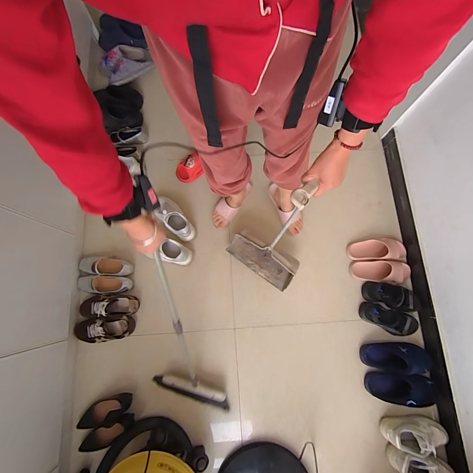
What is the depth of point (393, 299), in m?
1.09
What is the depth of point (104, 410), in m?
1.00
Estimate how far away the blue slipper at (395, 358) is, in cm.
106.8
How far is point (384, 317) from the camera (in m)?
1.07
